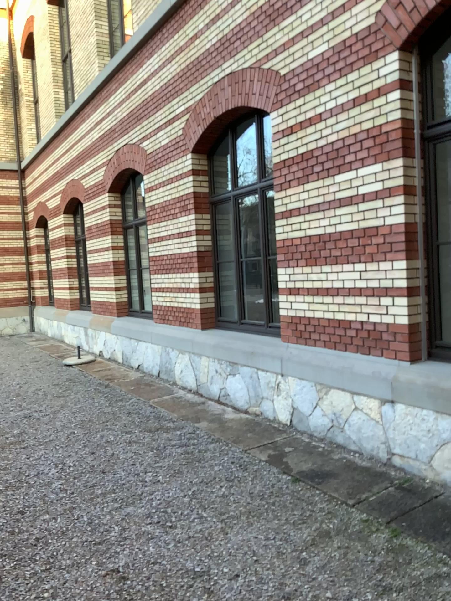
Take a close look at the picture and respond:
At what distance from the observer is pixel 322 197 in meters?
4.44

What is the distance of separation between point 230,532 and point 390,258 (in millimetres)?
2330

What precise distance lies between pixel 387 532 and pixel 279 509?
70 cm

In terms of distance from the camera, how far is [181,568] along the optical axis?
2.71 m

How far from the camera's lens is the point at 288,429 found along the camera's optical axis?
479 cm

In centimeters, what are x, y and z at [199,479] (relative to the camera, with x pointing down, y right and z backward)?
(144, -19, -384)

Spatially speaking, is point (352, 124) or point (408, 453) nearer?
point (408, 453)

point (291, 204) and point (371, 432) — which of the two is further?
point (291, 204)

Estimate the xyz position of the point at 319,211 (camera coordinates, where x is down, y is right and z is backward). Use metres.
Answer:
(-0.75, 0.86, -4.48)

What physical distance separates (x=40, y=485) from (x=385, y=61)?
14.0ft

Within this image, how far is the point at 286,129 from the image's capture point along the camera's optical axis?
188 inches

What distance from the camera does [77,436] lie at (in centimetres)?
500

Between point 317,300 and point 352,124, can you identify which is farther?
point 317,300

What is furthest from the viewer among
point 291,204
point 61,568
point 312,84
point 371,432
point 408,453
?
point 291,204

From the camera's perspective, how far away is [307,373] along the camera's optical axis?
4664 millimetres

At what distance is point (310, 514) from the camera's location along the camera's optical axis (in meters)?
3.24

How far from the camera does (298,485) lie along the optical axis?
3656 mm

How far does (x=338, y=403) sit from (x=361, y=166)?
2039 mm

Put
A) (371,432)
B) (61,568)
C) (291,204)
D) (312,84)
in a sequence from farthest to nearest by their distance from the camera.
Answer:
(291,204) > (312,84) > (371,432) > (61,568)

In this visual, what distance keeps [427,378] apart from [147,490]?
2.22 meters

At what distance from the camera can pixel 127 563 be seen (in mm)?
2799

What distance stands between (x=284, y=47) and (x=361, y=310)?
2580mm

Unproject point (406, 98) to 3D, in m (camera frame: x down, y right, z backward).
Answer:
(-1.49, 1.39, -3.76)
